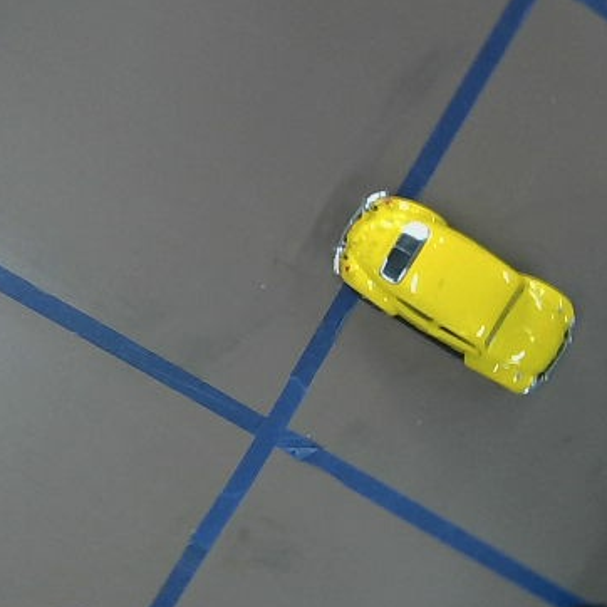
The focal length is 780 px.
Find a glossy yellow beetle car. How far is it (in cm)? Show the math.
Pixel: (418, 269)
Edge pixels: (349, 225), (557, 356)
Span in the image = √((557 - 349)² + (356 - 225)²) = 246 px
Actual span ≈ 10.7 cm
Distance from the camera = focal length × actual span / span in the image = 780 × 10.7 / 246 = 33.9 cm
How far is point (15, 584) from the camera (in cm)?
36.0
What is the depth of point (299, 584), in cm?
36.8
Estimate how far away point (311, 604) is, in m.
0.37
